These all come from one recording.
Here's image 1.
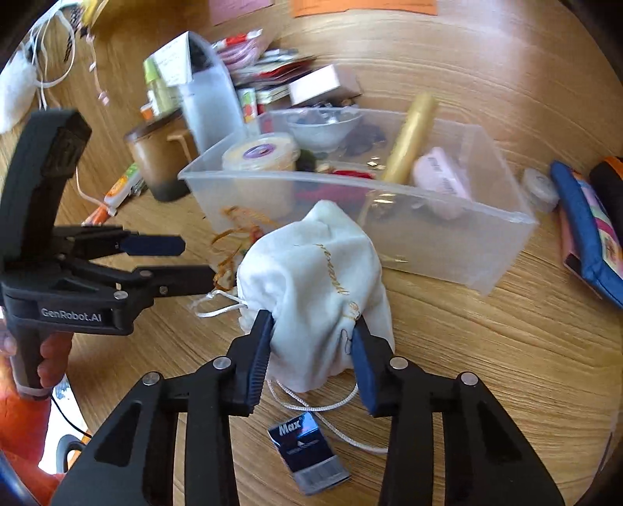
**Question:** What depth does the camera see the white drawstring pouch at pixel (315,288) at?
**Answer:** 3.8in

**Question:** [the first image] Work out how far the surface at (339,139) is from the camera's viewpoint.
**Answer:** 10.4in

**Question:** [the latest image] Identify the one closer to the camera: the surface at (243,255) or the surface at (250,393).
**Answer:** the surface at (250,393)

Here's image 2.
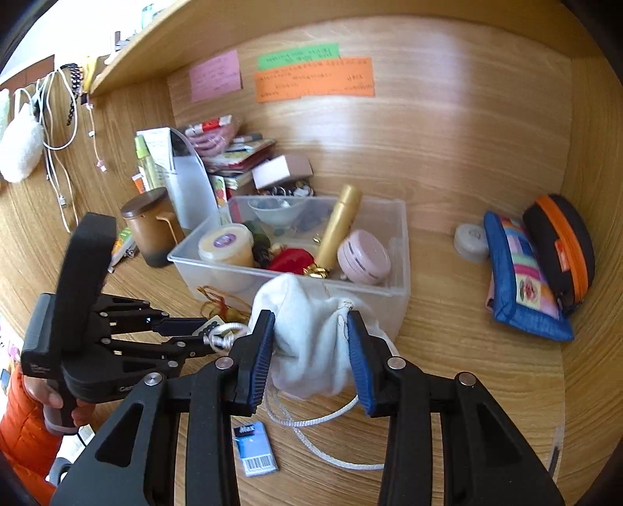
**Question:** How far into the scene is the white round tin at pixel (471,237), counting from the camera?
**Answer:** 11.5in

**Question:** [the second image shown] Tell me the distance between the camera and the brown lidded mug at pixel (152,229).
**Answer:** 12.3in

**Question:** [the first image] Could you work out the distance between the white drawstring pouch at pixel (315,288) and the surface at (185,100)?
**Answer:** 15.4in

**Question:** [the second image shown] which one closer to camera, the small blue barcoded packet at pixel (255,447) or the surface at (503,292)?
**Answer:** the small blue barcoded packet at pixel (255,447)

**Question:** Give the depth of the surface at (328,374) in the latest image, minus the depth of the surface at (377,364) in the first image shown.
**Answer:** 1.6in

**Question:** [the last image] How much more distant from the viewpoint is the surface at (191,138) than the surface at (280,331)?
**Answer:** 10.1in

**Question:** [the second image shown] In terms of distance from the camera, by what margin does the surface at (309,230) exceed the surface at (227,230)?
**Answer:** 2.4in

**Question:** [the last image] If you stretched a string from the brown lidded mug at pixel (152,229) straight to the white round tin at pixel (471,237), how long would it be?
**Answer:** 18.8in

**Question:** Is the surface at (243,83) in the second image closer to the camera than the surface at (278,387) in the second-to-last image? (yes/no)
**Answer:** no

